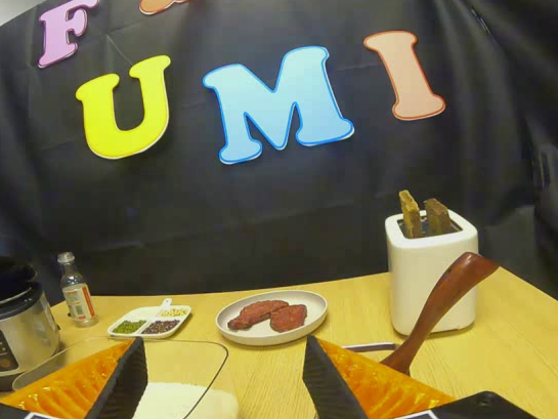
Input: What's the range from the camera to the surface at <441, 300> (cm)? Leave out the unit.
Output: 19.9
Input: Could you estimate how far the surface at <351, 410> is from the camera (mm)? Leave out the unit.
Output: 83
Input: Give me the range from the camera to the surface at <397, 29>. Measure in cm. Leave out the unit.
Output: 75.9
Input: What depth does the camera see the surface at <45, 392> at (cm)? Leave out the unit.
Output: 7.2
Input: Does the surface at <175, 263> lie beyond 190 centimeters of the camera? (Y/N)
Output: N
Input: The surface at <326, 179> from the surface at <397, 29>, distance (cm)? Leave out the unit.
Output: 55.2
